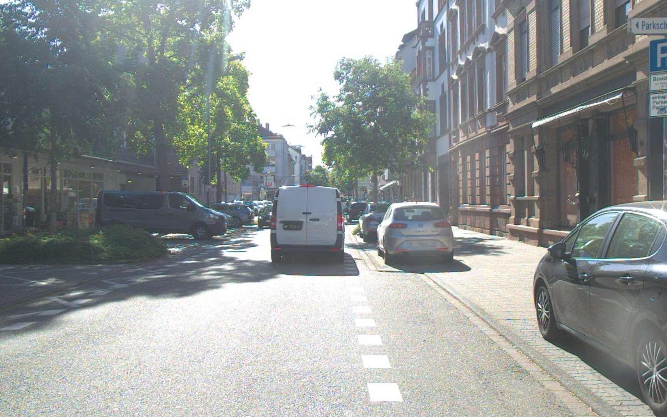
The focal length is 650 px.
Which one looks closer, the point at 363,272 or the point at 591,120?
the point at 363,272

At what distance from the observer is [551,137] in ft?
65.8

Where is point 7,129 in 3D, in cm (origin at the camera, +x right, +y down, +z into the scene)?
(-953, -220, 1923)

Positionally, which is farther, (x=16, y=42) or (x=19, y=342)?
(x=16, y=42)

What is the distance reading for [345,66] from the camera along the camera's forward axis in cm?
3111

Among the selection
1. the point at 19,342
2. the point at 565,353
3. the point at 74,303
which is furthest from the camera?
the point at 74,303

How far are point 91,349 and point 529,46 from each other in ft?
60.0

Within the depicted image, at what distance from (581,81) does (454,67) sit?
1860 cm

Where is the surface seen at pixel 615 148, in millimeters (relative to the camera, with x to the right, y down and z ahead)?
(7265, -1464, 16367)

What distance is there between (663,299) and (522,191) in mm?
19252

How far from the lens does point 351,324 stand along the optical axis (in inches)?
314

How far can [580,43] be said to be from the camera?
57.8 ft

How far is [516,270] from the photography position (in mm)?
13704

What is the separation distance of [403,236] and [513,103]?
401 inches

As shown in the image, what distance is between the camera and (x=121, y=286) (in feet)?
39.4

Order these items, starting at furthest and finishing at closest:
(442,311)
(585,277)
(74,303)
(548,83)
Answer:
(548,83) > (74,303) > (442,311) > (585,277)

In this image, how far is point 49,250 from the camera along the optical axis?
56.1ft

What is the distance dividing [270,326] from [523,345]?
295 cm

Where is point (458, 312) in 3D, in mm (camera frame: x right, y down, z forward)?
(1727, 1369, 8914)

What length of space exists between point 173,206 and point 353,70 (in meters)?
9.85

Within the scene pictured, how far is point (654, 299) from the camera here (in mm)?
4677

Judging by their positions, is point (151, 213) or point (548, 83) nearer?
point (548, 83)

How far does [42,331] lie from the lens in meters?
8.03
